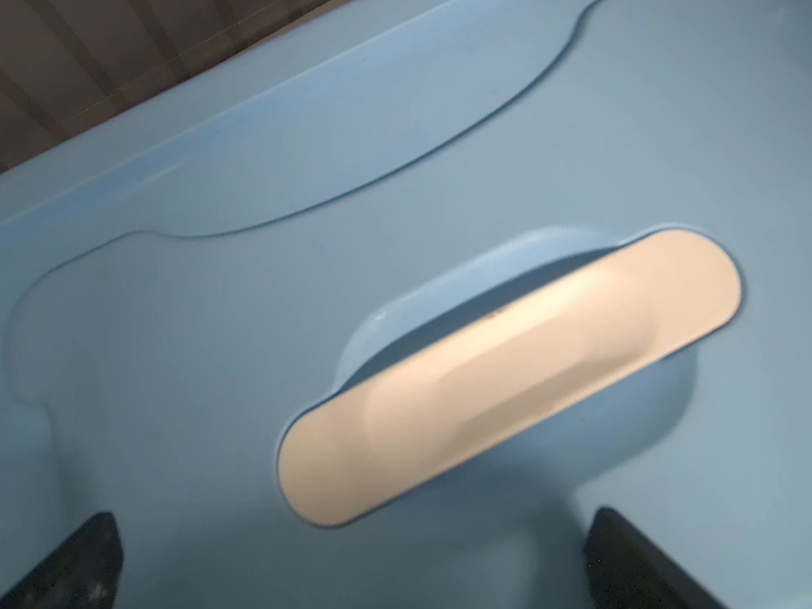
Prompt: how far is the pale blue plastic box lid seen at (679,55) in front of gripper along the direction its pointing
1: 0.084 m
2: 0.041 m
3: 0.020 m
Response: 1

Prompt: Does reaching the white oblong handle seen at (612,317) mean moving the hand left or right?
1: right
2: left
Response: 1

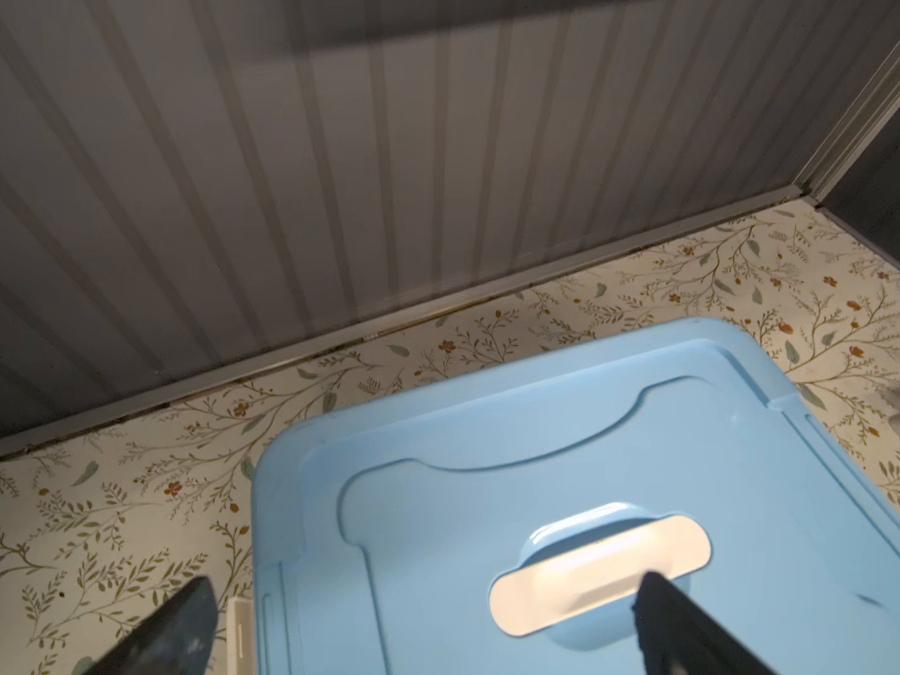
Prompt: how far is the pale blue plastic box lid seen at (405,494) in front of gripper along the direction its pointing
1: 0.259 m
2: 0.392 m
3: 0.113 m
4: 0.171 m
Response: 3

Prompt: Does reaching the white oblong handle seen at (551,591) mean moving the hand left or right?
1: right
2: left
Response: 1

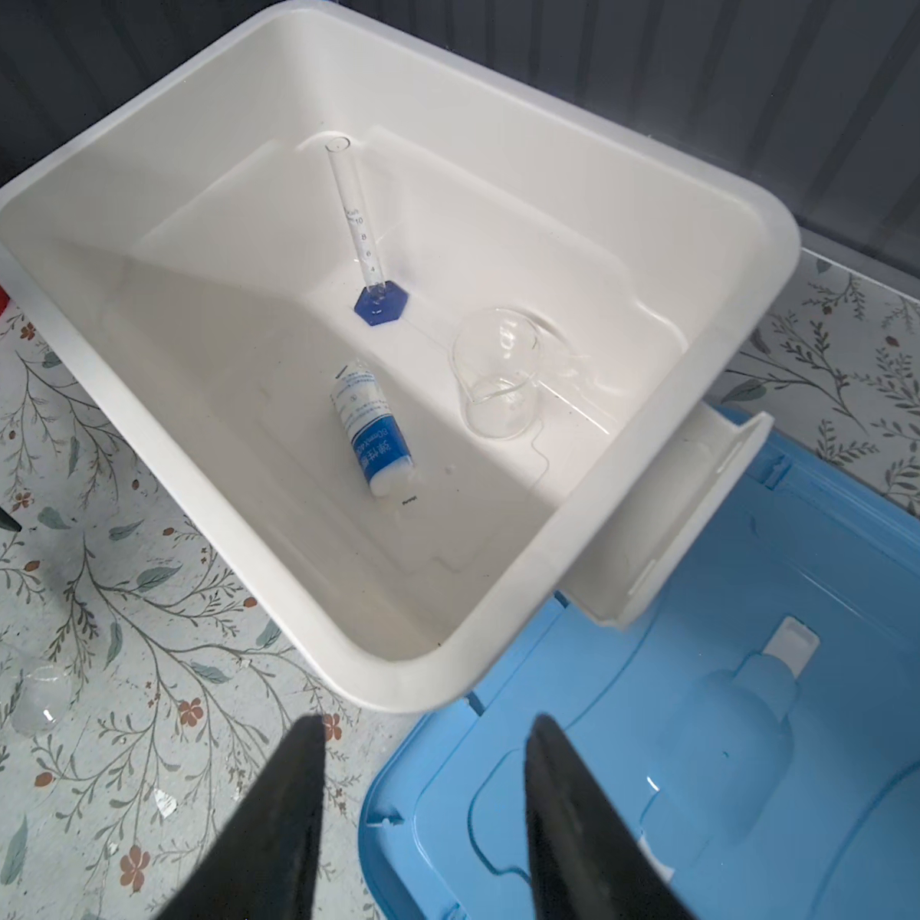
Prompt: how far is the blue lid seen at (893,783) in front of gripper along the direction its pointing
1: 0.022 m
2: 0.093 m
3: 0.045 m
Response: 2

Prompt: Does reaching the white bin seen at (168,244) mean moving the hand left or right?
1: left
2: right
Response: 1

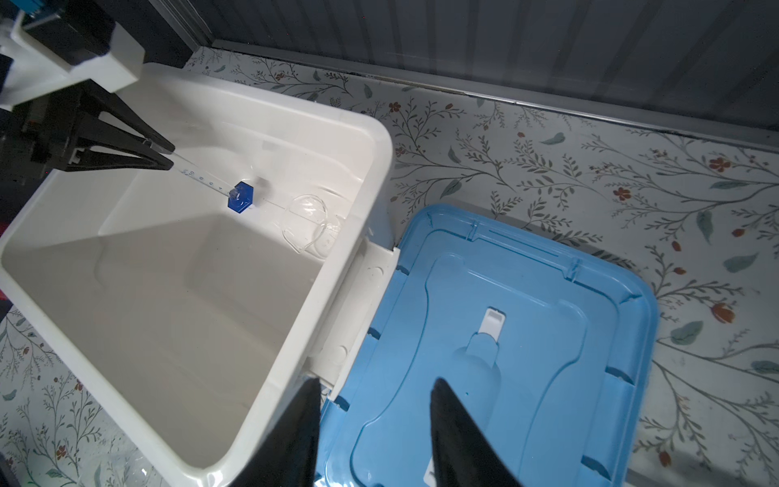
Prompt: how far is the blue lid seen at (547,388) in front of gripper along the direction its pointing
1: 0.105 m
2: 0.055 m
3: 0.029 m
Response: 1

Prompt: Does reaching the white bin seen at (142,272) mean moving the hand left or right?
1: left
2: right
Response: 1

